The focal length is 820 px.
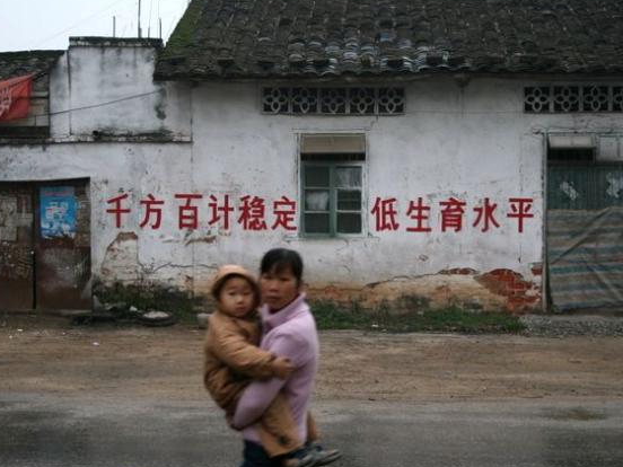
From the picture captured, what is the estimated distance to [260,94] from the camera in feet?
39.7

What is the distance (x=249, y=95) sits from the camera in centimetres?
1210

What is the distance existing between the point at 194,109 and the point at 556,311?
19.9ft

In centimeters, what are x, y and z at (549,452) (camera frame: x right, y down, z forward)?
(158, 146, 551)

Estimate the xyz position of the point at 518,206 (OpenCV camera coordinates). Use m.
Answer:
(3.02, -0.39, 12.04)

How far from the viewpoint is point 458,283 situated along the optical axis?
12.1m

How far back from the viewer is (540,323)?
1138cm

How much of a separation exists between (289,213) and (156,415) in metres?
6.07

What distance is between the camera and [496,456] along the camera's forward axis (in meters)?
5.41

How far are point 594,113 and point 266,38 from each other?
16.2 ft

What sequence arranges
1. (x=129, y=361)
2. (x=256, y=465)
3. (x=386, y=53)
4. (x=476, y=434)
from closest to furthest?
(x=256, y=465) < (x=476, y=434) < (x=129, y=361) < (x=386, y=53)

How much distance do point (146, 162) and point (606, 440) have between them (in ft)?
26.8

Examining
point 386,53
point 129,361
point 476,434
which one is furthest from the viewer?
point 386,53

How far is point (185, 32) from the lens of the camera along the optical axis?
12762mm

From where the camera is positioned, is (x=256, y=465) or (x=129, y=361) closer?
(x=256, y=465)

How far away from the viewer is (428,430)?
19.9ft

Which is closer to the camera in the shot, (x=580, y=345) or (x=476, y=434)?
(x=476, y=434)

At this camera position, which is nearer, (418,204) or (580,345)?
(580,345)

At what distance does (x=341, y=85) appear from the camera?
1194 cm

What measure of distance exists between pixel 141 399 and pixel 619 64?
808 centimetres

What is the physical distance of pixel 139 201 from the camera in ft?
40.1

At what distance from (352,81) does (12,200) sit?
5.47 meters

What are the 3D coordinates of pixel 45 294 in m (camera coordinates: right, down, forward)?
(-4.08, 0.95, 12.58)
